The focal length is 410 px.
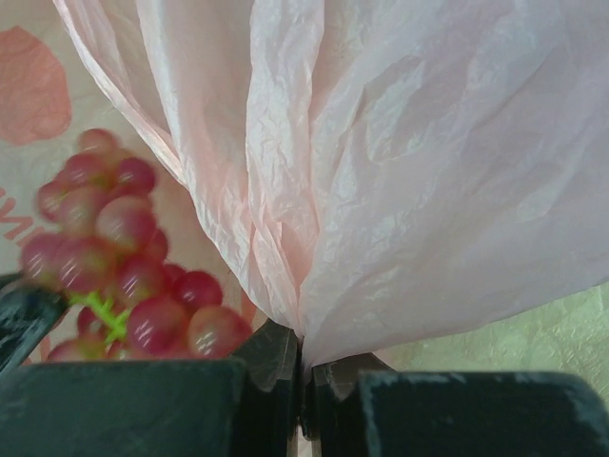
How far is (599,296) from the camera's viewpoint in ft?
0.640

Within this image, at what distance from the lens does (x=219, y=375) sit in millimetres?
33

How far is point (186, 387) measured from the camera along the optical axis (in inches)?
1.26

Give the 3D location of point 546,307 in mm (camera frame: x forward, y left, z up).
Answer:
(204, -122, -40)

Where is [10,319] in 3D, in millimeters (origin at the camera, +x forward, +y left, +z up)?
(129, 92, -29)

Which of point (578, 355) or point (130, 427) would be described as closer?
point (130, 427)

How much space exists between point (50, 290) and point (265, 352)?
90 millimetres

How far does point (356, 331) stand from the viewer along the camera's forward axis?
0.096 m

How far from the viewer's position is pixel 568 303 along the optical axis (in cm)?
20.0

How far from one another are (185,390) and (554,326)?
0.730 ft

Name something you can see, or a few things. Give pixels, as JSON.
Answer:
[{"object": "grapes", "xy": [119, 276]}, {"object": "pink film", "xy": [432, 171]}]

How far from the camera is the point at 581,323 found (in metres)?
0.200

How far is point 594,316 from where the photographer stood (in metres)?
0.197

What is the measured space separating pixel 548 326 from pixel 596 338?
22mm

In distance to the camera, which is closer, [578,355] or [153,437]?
[153,437]

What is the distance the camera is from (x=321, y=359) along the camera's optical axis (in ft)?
0.279
